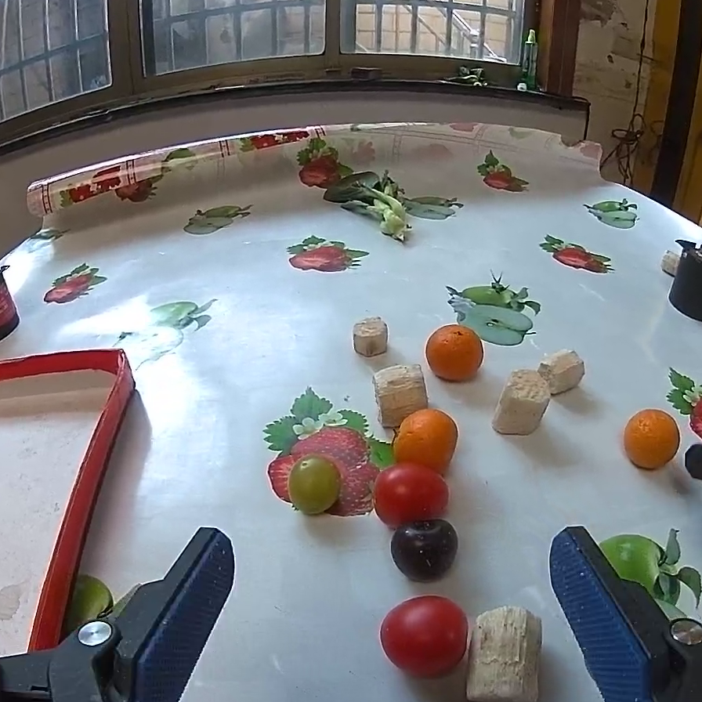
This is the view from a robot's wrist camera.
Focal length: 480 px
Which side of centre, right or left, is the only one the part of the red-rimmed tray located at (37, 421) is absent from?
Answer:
right
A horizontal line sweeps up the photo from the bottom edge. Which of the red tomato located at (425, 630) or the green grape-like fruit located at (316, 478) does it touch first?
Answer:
the red tomato
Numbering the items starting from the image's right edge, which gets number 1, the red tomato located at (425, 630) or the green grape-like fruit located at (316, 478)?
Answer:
the red tomato
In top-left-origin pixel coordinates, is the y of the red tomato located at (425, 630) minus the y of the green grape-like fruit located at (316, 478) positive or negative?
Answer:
positive
